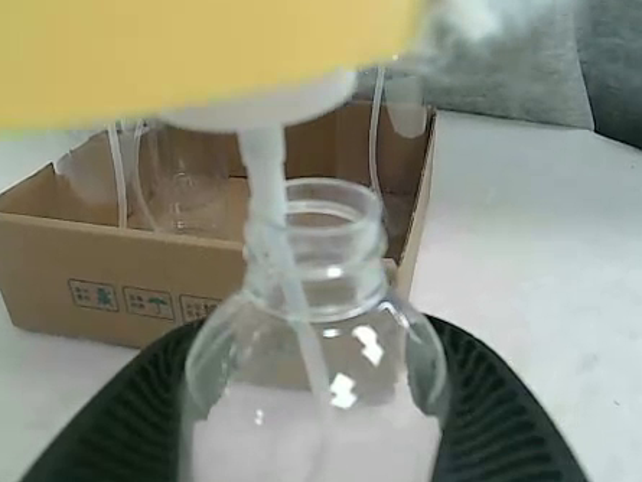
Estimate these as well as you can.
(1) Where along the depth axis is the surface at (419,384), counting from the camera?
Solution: 11 centimeters
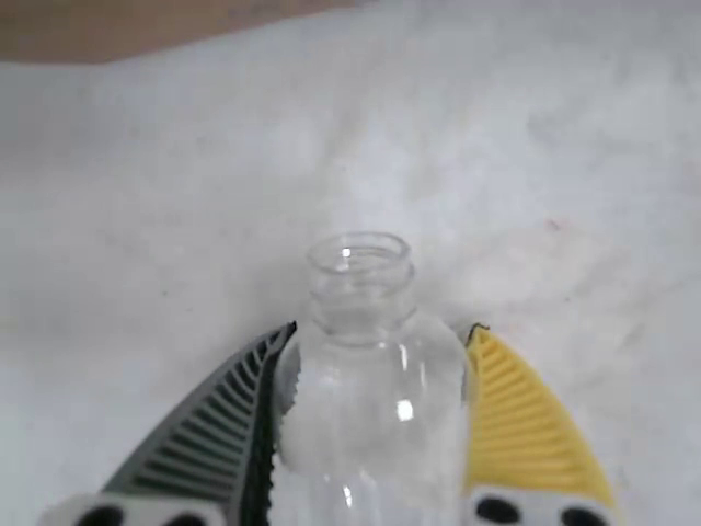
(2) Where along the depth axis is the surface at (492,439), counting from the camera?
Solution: 11 centimeters
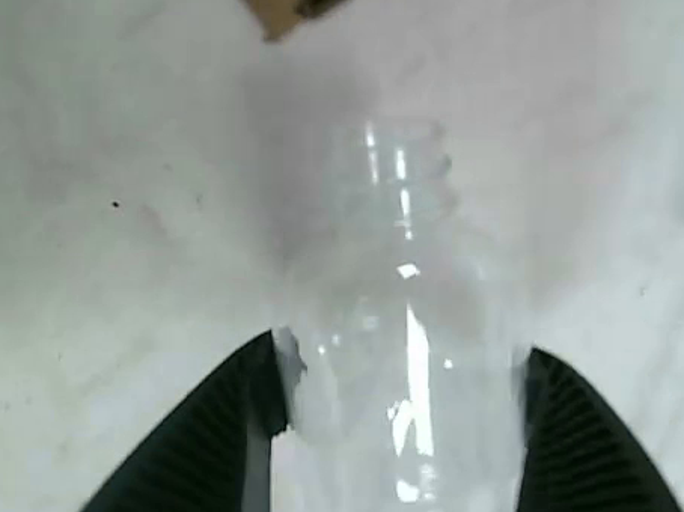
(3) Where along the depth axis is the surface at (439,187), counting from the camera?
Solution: 13 centimeters
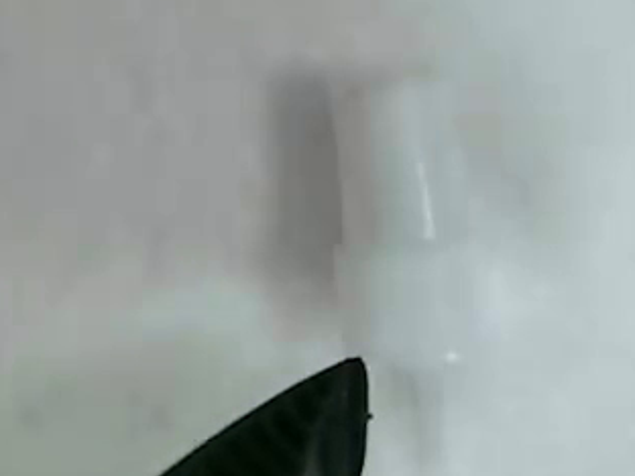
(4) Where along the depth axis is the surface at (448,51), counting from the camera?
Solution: 16 centimeters
